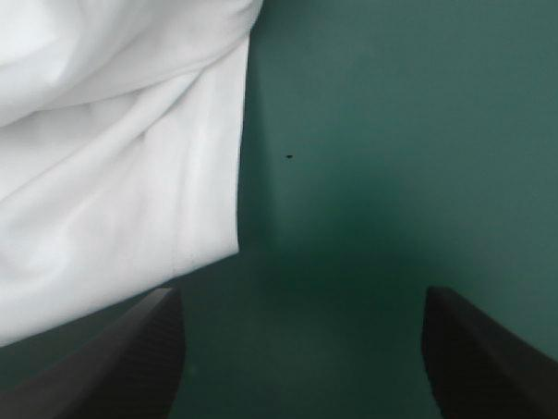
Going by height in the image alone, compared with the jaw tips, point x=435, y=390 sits lower.
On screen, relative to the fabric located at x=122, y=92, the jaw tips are lower.
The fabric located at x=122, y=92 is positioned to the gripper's left.
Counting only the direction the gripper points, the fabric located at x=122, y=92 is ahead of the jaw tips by 3.4 in.
